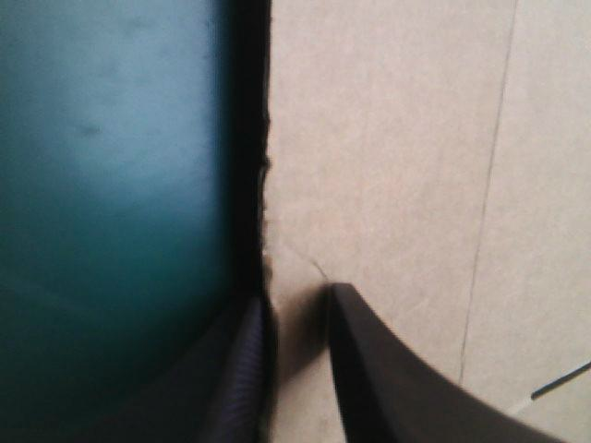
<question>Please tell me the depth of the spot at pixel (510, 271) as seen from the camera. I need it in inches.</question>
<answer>roughly 7.0 in</answer>
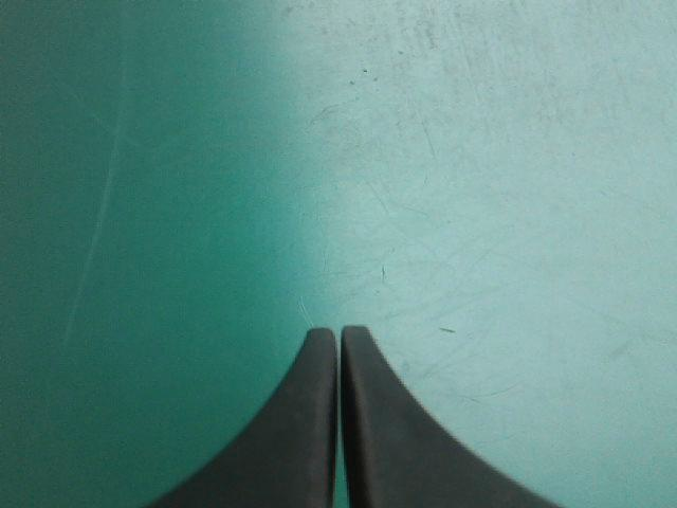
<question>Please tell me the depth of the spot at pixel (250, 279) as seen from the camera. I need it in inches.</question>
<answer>roughly 12.6 in</answer>
